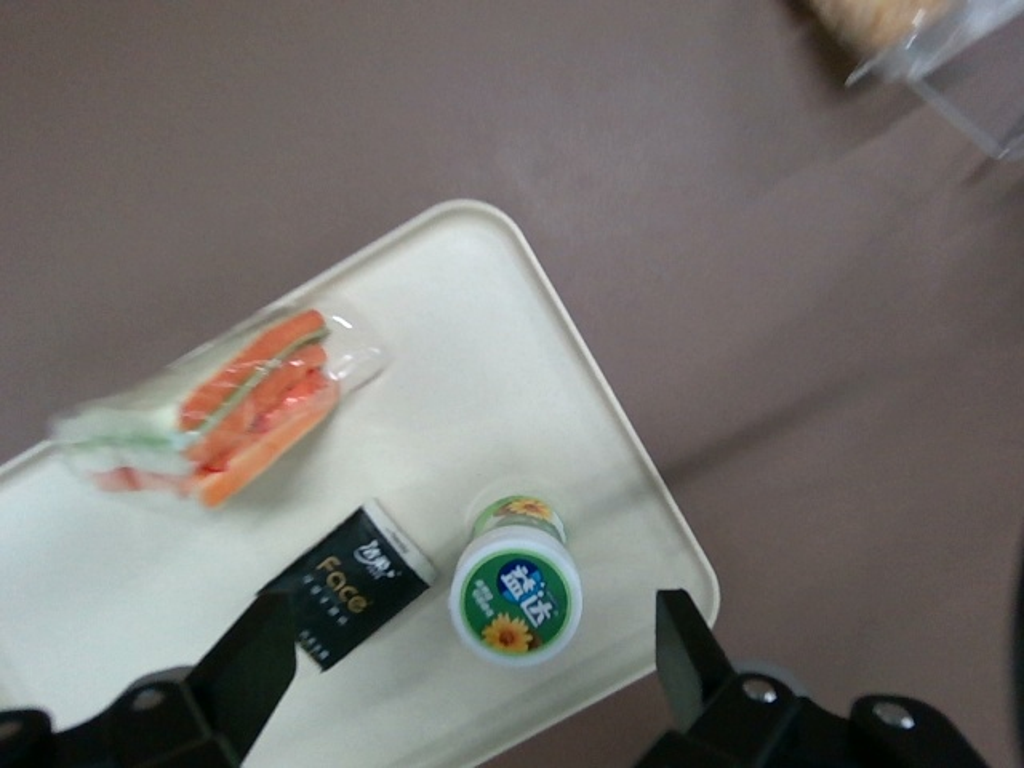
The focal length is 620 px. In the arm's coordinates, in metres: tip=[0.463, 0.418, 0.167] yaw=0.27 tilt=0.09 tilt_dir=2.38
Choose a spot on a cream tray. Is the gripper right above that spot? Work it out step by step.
Cream tray: pixel (592, 400)
Spot straight below the gripper: (518, 468)
Error right in the image: about 0.040 m
Error up in the image: about 0.036 m
Image right, in the arm's axes = (cos(yaw), sin(yaw)) = (cos(0.27), sin(0.27)) = (0.964, 0.267)
Image up, in the arm's axes = (-sin(yaw), cos(yaw)) = (-0.267, 0.964)
Move = error right * image right + error up * image up = 0.040 * (0.964, 0.267) + 0.036 * (-0.267, 0.964) = (0.029, 0.045) m
New position = tip + move = (0.463, 0.418) + (0.029, 0.045) = (0.492, 0.463) m
Length of the move = sqrt(0.029^2 + 0.045^2) = 0.054 m
Lined up (within 0.02 m)? 0.054 >= 0.02, so no
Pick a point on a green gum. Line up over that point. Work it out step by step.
Green gum: pixel (517, 599)
Spot straight below the gripper: (518, 468)
Error right in the image: about 0.003 m
Error up in the image: about -0.037 m
Image right, in the arm's axes = (cos(yaw), sin(yaw)) = (cos(0.27), sin(0.27)) = (0.964, 0.267)
Image up, in the arm's axes = (-sin(yaw), cos(yaw)) = (-0.267, 0.964)
Move = error right * image right + error up * image up = 0.003 * (0.964, 0.267) + (-0.037) * (-0.267, 0.964) = (0.013, -0.035) m
New position = tip + move = (0.463, 0.418) + (0.013, -0.035) = (0.476, 0.383) m
Length of the move = sqrt(0.013^2 + (-0.035)^2) = 0.037 m
Already lined up (within 0.02 m)? 0.037 >= 0.02, so no
